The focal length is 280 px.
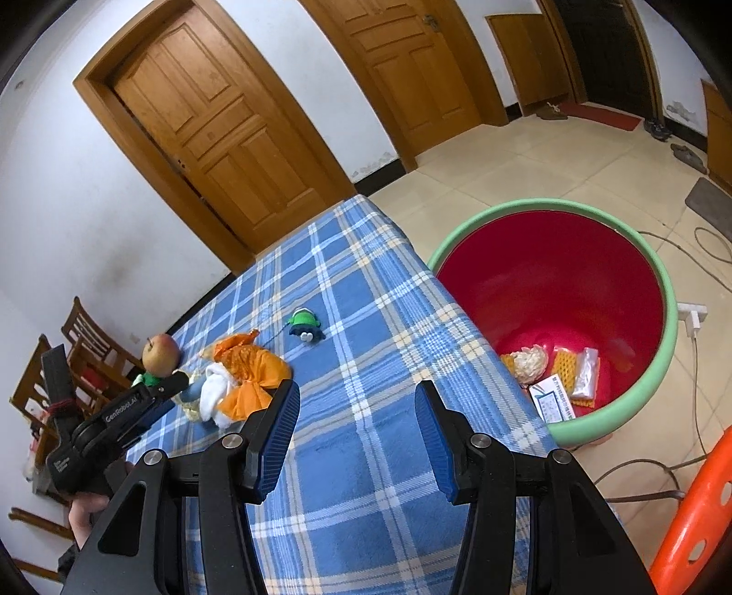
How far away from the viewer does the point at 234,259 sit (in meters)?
1.759

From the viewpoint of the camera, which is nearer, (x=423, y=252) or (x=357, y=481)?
(x=357, y=481)

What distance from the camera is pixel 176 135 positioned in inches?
51.30

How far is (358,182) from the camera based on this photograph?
166.1cm

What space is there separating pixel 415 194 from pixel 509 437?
5.073 ft

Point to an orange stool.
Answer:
(696, 512)

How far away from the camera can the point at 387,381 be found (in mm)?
192

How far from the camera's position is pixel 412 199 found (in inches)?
57.16

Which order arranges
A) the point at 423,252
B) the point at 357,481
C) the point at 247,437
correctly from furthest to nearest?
the point at 423,252 > the point at 357,481 > the point at 247,437

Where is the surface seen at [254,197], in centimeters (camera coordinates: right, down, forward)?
(-73.4, -80.6, 175.2)

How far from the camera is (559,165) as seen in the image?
3.413ft

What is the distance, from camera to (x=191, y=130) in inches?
51.79

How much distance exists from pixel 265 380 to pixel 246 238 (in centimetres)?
197.7

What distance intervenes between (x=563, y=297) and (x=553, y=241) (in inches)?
3.55

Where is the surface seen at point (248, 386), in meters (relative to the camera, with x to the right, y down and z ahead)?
(-0.094, 0.061, 0.220)

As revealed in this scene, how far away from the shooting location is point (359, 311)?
25.1 centimetres

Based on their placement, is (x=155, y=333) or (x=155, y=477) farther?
(x=155, y=333)

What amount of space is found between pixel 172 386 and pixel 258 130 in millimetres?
1802
